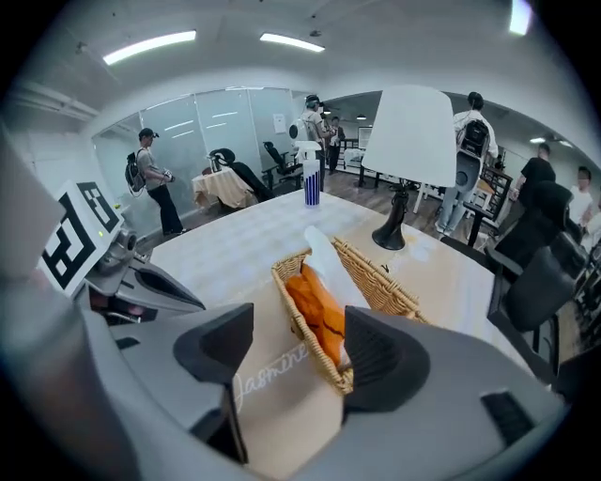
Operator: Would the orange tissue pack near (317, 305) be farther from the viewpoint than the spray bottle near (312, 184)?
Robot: No.
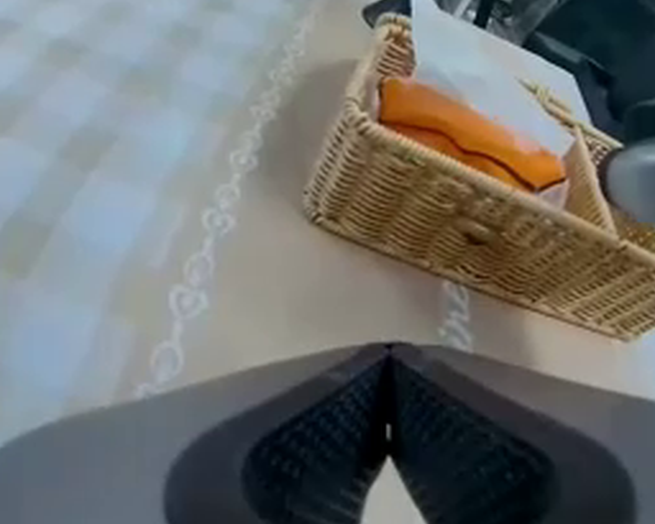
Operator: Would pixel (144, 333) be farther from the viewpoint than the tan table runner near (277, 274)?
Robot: No.
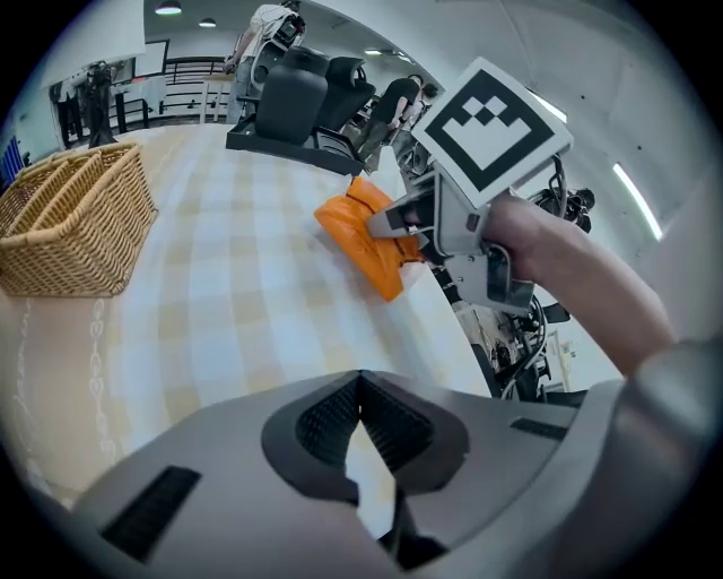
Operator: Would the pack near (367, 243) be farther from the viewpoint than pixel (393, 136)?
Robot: No.
